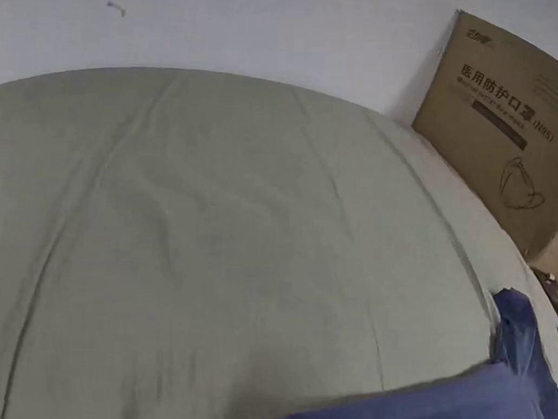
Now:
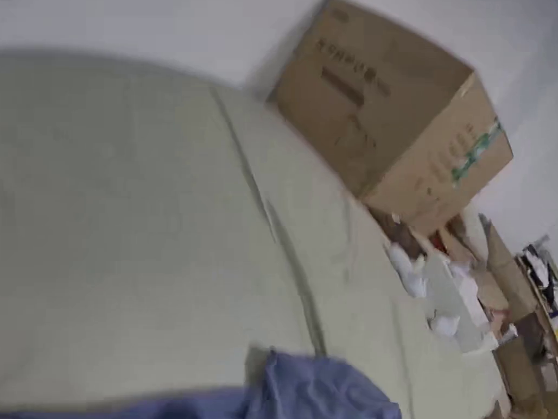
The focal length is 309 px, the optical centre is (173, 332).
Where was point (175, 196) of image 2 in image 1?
[424, 318]
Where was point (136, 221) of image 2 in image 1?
[401, 373]
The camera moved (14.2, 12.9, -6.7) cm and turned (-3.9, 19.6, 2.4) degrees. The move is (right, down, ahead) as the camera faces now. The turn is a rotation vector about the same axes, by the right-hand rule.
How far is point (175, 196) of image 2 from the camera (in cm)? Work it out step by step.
In image 1: (424, 318)
Lens distortion: too large to triangulate
Depth ≈ 35.8 cm
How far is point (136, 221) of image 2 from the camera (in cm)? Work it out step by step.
In image 1: (401, 373)
Lens distortion: too large to triangulate
Depth ≈ 31.7 cm
